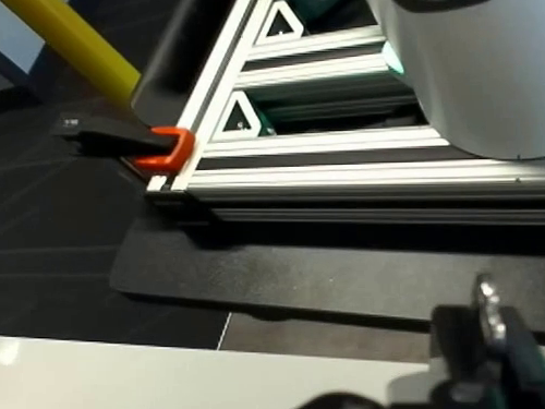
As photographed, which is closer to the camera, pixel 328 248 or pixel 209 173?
pixel 328 248

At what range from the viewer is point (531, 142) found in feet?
1.147

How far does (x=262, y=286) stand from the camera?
0.468 m

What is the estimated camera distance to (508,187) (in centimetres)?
36.2

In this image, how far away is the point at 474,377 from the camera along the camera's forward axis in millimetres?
130

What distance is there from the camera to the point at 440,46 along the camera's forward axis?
0.331 m

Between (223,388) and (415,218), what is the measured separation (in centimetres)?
13.2

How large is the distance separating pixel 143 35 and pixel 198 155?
90.78 inches

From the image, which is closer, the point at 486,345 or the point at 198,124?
the point at 486,345

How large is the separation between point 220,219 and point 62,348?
123 millimetres

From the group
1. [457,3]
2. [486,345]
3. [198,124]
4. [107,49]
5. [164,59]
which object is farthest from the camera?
[107,49]

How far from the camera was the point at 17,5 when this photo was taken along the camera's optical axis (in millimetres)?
1214

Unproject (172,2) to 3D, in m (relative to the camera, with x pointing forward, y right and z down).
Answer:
(2.734, -0.324, -0.660)

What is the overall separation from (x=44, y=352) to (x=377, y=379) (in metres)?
0.238

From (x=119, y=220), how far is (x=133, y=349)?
1.807 m

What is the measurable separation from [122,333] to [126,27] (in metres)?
1.273

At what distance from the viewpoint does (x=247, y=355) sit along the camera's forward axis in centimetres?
39.0

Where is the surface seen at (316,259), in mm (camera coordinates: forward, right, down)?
(454, 25, 31)

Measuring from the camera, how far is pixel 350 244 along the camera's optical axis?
0.444 m

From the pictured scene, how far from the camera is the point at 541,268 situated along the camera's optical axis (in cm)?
36.7

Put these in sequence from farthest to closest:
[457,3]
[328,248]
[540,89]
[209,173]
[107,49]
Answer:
[107,49], [209,173], [328,248], [540,89], [457,3]

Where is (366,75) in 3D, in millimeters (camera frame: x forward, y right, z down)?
(464, 55, -73)

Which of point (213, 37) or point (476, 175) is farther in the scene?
point (213, 37)
